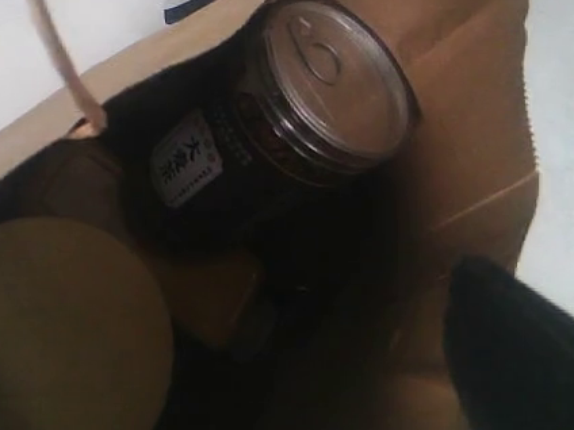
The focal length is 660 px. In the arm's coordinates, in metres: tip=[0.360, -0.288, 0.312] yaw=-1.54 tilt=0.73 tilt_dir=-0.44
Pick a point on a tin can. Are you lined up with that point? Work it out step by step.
Tin can: pixel (310, 107)
Spot straight below the gripper: (71, 308)
Offset right in the picture ≈ 0.069 m
Offset up in the picture ≈ 0.068 m
Picture right, in the arm's axes = (cos(yaw), sin(yaw)) = (cos(-1.54), sin(-1.54)) = (0.031, -1.000)
Picture up, in the arm's axes = (-sin(yaw), cos(yaw)) = (1.000, 0.031)
Move = offset right × picture right + offset up × picture up = 0.069 × (0.031, -1.000) + 0.068 × (1.000, 0.031) = (0.070, -0.067) m
New position = tip + move = (0.360, -0.288) + (0.070, -0.067) = (0.430, -0.355) m
Length of the move = √(0.070² + (-0.067)²) = 0.097 m
Lined up (within 0.02 m)? 0.097 ≥ 0.02, so no
